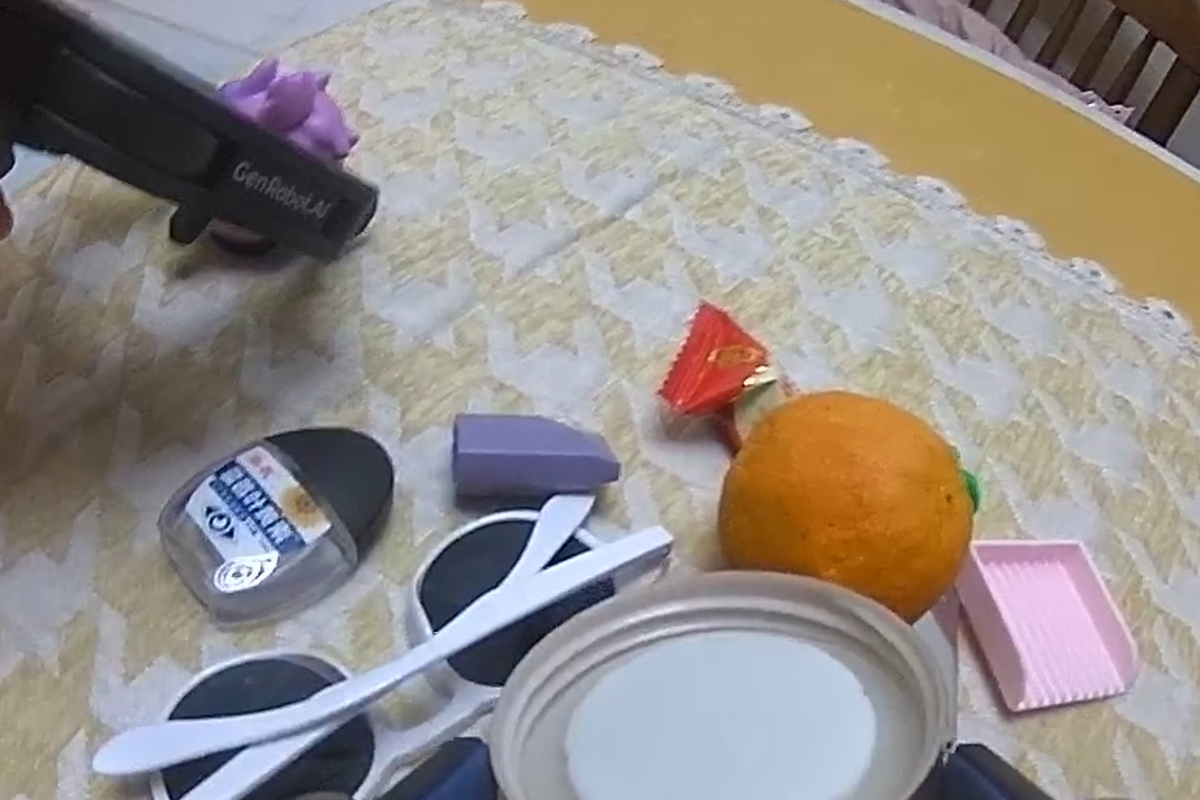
The red candy wrapper is where the pink tray at pixel x=1045, y=620 has to end up. Which way does it move, left or right?

Left

Answer up or down. In the frame, which way is the pink tray at pixel x=1045, y=620 from the small purple wedge?

Down

Which way must the pink tray at pixel x=1045, y=620 move to reach the round metal lid, left or right?

Left

Keeping the pink tray at pixel x=1045, y=620 where it is, which way must the small purple wedge be moved to reach it, right or left?

Right

Imagine the robot picked up the round metal lid and placed it at the small purple wedge. Would it have moved the object closer to the camera or farther from the camera?

Farther

Seen from the camera, does the round metal lid have to move closer or farther to get over to the pink tray at pixel x=1045, y=620?

Farther

